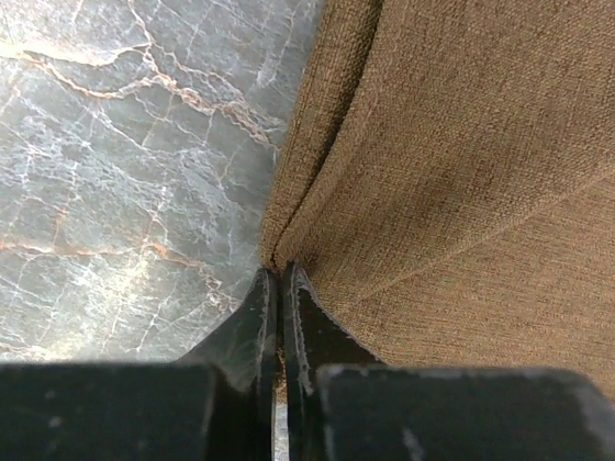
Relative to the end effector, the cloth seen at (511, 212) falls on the right.
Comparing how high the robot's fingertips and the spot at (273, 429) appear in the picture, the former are higher.
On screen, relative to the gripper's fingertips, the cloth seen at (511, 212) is higher.
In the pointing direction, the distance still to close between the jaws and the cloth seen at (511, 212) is 1.3 centimeters.
